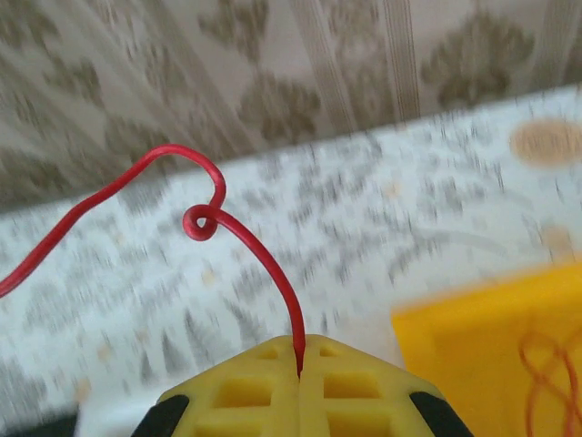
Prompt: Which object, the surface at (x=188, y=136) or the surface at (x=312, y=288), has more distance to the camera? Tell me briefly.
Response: It would be the surface at (x=188, y=136).

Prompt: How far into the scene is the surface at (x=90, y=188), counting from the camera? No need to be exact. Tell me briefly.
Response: Roughly 39 centimeters from the viewpoint.

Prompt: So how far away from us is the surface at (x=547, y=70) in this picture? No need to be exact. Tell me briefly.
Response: Estimated at 23 centimeters.

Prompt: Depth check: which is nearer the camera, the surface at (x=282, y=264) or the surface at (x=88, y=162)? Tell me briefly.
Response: The surface at (x=282, y=264), by the look of it.

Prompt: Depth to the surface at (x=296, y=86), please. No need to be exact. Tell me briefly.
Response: Roughly 26 centimeters.

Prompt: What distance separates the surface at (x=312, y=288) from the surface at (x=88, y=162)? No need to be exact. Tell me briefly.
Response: Approximately 28 centimeters.

